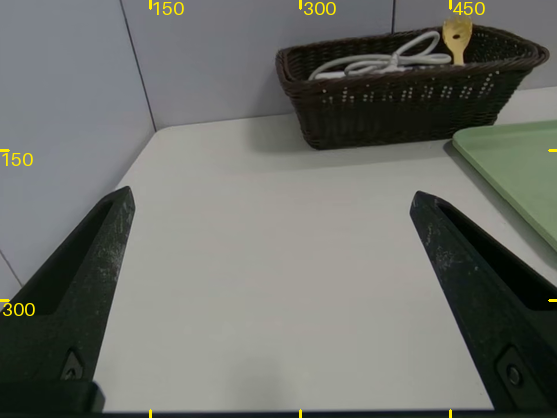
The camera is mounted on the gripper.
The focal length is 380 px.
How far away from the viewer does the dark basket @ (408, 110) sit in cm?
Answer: Depth: 45.8 centimeters.
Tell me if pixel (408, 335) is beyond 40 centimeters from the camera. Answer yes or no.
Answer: no
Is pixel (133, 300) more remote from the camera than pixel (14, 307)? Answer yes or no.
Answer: yes
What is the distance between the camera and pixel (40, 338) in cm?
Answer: Pixel (40, 338) sits about 6.4 centimeters away.
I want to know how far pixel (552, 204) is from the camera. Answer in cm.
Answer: The depth is 35.4 centimeters.
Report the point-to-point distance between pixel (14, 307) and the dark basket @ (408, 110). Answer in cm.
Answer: Estimated: 46.1 centimeters.
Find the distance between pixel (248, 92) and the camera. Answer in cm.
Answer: I'd say 62.4 centimeters.
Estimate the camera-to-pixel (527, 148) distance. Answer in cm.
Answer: I'd estimate 44.5 centimeters.
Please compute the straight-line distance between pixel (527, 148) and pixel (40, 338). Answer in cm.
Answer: That's roughly 50.7 centimeters.
